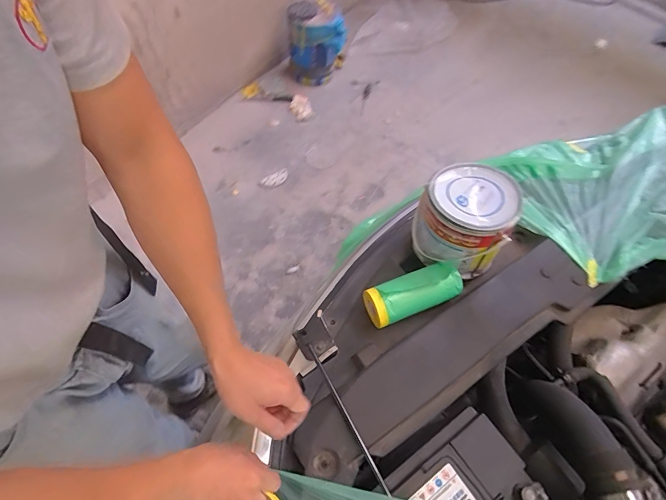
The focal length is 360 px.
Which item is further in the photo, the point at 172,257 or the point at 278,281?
the point at 278,281

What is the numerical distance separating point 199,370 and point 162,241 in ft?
2.758

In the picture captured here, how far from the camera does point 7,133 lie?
216 millimetres

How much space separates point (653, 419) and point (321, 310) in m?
0.591

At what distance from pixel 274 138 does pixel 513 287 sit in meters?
1.415

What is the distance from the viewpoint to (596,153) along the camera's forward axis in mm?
900

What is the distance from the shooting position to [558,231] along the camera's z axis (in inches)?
28.11

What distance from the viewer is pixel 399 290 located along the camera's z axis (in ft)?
1.988

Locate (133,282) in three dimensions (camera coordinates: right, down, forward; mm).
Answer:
(-316, 52, 577)

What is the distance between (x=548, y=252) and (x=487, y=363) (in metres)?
0.263

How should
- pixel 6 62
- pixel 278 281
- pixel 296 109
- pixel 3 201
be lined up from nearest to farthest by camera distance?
pixel 6 62 → pixel 3 201 → pixel 278 281 → pixel 296 109

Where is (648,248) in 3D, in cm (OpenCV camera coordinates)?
(61.3, -0.2, 70.8)

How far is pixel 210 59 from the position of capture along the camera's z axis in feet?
6.170

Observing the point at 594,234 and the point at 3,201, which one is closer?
the point at 3,201

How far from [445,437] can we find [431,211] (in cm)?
35.2

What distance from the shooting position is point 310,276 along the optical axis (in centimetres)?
144.0

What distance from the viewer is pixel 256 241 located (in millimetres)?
1515

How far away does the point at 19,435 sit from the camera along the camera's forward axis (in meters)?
0.419

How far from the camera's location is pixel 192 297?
40.9 cm

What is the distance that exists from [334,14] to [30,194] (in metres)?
1.882

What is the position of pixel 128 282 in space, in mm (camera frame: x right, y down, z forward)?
(-321, 51, 573)

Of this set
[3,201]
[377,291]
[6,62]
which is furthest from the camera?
[377,291]

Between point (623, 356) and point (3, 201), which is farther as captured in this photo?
point (623, 356)
